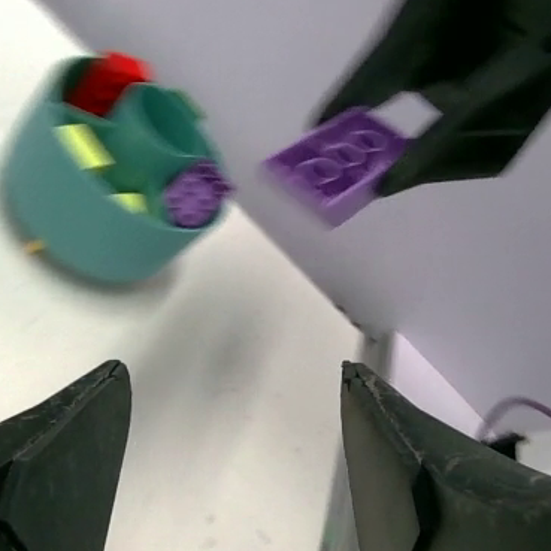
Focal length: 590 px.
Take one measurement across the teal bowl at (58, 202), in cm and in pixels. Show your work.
Real span ≈ 14.2 cm
Edge pixels: (70, 269), (160, 88)
Span in pixels = √((160 − 70)² + (269 − 88)²) = 202 px
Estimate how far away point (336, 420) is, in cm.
57.9
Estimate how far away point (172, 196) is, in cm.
40.4
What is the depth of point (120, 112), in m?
0.381
